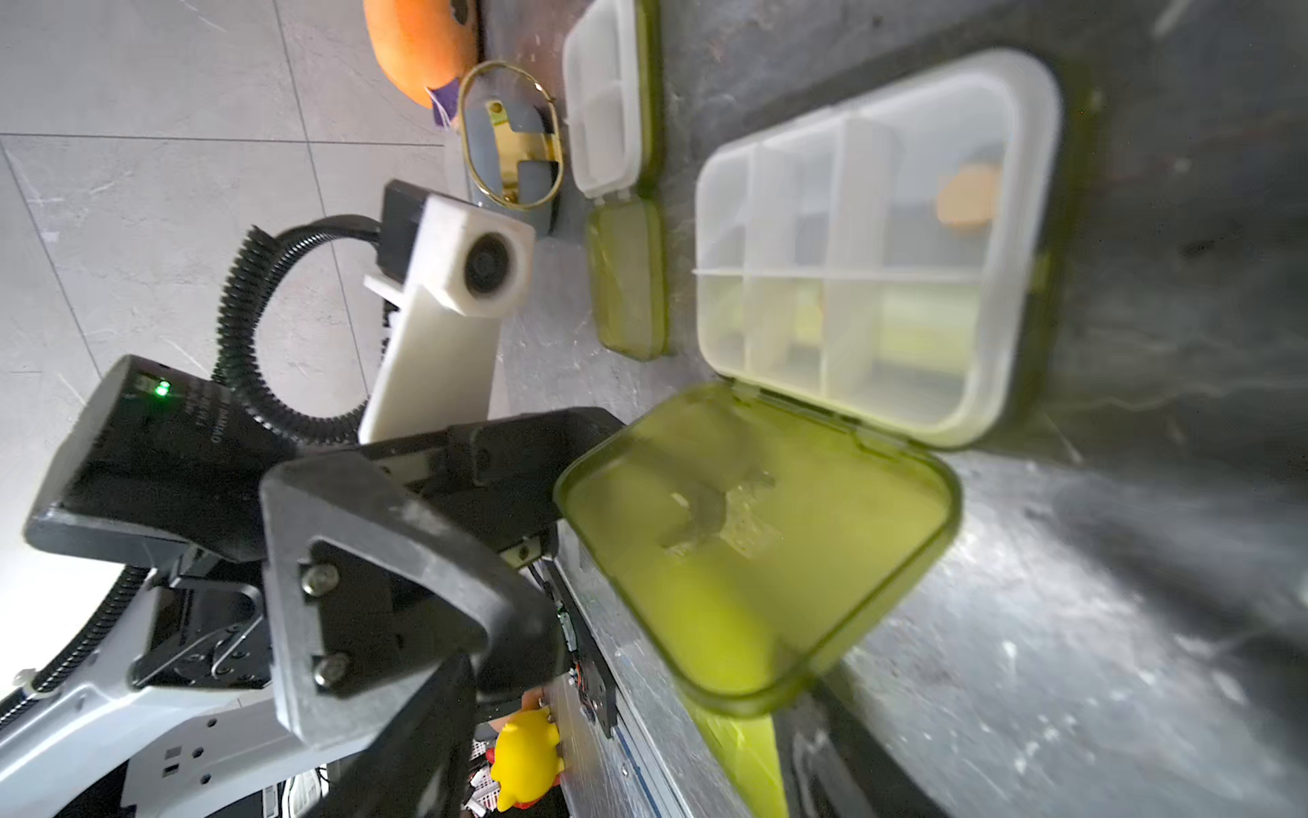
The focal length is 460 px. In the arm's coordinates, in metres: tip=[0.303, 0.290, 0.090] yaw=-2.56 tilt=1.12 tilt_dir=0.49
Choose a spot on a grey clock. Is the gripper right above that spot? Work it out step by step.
Grey clock: at (509, 135)
Going straight down, the gripper lands at: (895, 557)
Error right in the picture ≈ -0.252 m
Error up in the picture ≈ 0.123 m
Picture right, in the arm's axes = (cos(yaw), sin(yaw)) = (cos(-2.56), sin(-2.56)) = (-0.836, -0.549)
Picture up, in the arm's axes = (-sin(yaw), cos(yaw)) = (0.549, -0.836)
Move = error right × picture right + error up × picture up = -0.252 × (-0.836, -0.549) + 0.123 × (0.549, -0.836) = (0.278, 0.036) m
New position = tip + move = (0.303, 0.290) + (0.278, 0.036) = (0.581, 0.326) m
Distance to move = √(0.278² + 0.036²) = 0.280 m
Lined up (within 0.02 m)? 0.280 ≥ 0.02, so no
